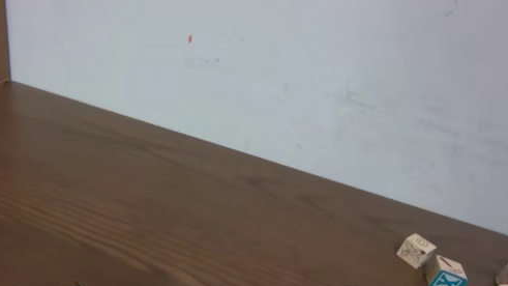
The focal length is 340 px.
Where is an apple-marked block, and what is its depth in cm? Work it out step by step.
Position in the image: (416, 249)
Opposite edges: (407, 261), (424, 239)
Size in the image = sqrt((424 - 407)^2 + (261 - 239)^2) = 28 px
Actual size: about 3.6 cm
Distance = focal length * actual size / size in the image = 340 * 3.6 / 28 = 43.7 cm
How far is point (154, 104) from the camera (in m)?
0.63
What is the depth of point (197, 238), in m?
0.39
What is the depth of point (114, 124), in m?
0.60
